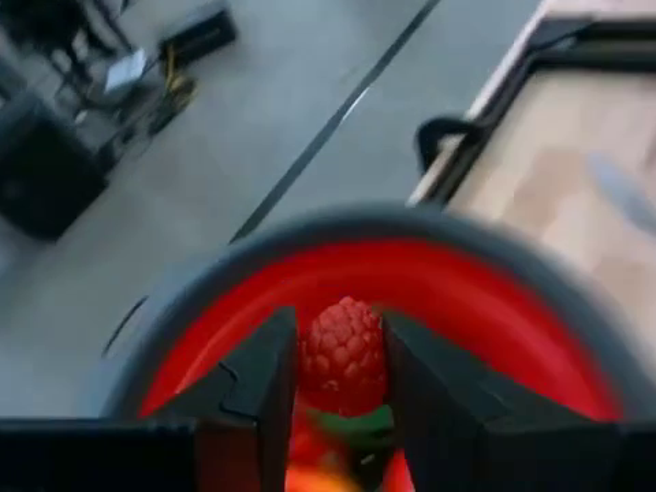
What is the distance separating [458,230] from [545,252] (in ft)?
0.841

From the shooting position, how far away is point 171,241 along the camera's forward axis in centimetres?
192.6

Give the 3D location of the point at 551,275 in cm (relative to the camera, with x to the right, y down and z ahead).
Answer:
(7.3, 1.0, 15.0)

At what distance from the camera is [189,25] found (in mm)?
2793

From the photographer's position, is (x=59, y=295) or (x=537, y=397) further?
(x=59, y=295)

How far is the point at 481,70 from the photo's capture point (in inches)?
74.48

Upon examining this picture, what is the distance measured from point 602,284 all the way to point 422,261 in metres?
0.240

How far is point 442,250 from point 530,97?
0.406 metres

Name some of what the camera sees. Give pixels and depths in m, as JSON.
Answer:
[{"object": "red raspberry", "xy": [339, 357], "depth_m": 0.091}]

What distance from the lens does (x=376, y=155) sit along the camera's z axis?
70.63 inches

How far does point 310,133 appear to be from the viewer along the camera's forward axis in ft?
6.720

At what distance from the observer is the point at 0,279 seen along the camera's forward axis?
7.221 ft

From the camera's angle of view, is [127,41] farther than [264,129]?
Yes

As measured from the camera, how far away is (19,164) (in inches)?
78.77

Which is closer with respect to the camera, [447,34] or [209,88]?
[447,34]

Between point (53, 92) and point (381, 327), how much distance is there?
136.11 inches

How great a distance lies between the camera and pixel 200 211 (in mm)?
1987

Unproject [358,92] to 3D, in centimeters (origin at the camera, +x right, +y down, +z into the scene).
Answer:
(14.2, -72.5, 210.7)
